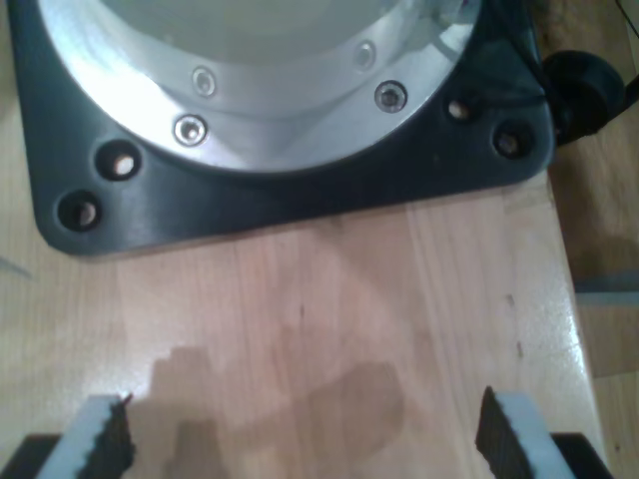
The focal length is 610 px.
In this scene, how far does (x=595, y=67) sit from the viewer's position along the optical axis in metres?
0.18

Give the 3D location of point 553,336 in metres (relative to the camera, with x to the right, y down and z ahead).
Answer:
(0.067, 0.027, 0.177)

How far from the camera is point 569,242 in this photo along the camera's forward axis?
0.94m

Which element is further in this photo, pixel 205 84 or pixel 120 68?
pixel 120 68

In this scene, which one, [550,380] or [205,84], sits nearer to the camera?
[205,84]

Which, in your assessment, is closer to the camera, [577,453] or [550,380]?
[577,453]

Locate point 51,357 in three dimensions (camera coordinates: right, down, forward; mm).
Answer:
(-75, 32, 171)

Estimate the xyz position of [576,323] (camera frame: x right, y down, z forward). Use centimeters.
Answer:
(7.4, 2.3, 17.8)

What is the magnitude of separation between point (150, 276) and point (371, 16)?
0.345ft

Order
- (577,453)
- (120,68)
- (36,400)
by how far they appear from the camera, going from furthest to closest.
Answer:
(36,400) → (120,68) → (577,453)

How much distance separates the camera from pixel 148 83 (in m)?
0.14

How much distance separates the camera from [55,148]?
170 mm

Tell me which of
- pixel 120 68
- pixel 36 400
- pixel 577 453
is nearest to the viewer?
pixel 577 453

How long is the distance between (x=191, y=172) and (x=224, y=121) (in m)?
0.03

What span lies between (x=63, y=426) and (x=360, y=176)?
0.350 feet

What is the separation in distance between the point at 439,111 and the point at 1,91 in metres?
0.12

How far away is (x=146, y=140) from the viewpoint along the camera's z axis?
15.7 cm

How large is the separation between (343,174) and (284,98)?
0.04 m

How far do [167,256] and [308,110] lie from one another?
68mm

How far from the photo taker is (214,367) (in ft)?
0.56

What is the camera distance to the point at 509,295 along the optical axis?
6.98 inches

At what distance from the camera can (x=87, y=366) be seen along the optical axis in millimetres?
171

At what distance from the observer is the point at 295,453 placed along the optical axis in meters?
0.17
